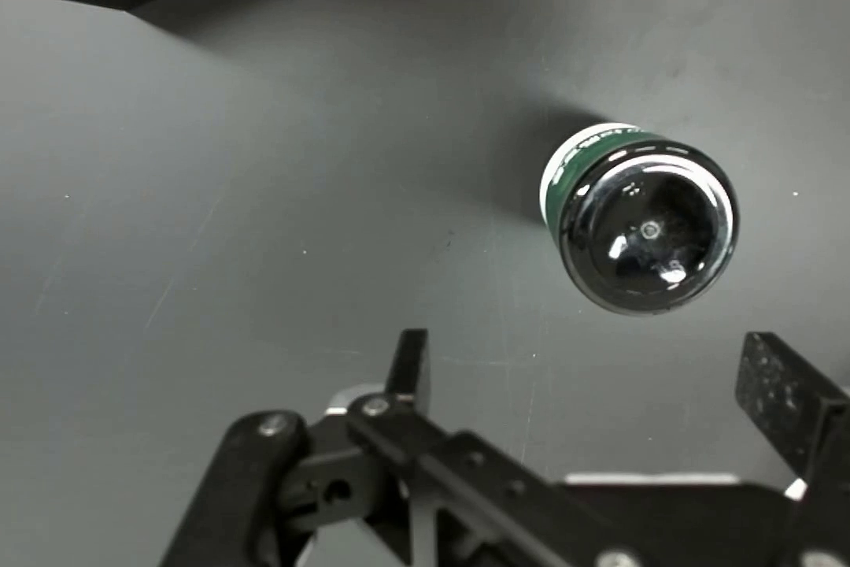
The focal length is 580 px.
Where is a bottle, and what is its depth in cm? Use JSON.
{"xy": [636, 191], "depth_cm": 19.4}
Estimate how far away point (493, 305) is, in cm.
33.6
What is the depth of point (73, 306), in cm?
33.9
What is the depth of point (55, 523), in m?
0.39
